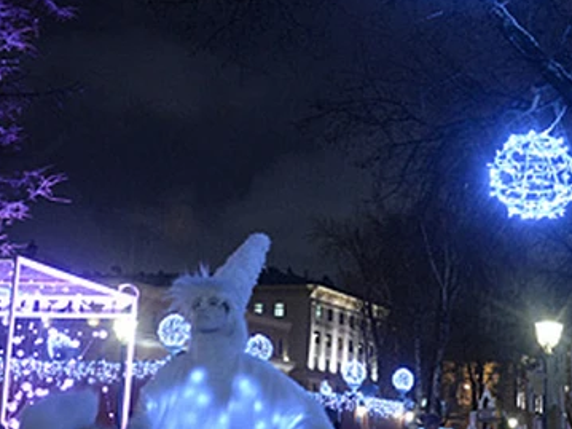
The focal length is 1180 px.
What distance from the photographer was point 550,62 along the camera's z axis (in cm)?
943

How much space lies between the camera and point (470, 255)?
3743cm

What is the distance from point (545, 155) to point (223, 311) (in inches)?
204

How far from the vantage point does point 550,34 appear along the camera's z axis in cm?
1180

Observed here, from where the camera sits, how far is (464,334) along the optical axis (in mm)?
53710

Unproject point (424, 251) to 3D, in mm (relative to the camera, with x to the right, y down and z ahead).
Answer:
(5034, 1328, 42654)

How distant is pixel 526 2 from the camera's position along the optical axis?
37.1 ft

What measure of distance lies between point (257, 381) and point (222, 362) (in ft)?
0.86

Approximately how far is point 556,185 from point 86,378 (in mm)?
17413

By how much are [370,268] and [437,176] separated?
3609 centimetres

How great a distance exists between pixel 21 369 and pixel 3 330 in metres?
1.28

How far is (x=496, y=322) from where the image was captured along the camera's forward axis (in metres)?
52.7

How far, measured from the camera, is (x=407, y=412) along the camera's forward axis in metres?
54.8

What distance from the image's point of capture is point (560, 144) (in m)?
10.9

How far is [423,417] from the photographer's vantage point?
20664mm

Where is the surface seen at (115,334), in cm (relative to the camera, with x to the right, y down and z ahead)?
(-328, 233, 2343)

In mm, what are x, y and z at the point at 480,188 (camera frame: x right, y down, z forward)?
(2266, -299, 13660)
